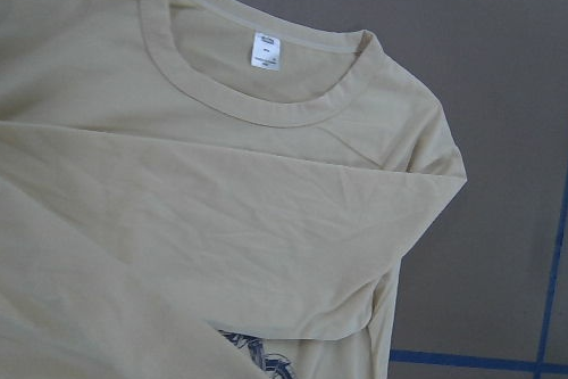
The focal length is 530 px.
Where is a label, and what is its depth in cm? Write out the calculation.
Pixel: (266, 46)
Edge pixels: (264, 67), (269, 36)
Span in the image = √((269 − 264)² + (67 − 36)²) = 31 px
Actual span ≈ 2.4 cm
Distance = focal length × actual span ÷ span in the image = 530 × 2.4 ÷ 31 = 41.0 cm
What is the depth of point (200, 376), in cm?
21.6
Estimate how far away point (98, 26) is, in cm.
32.6
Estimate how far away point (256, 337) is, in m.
0.374
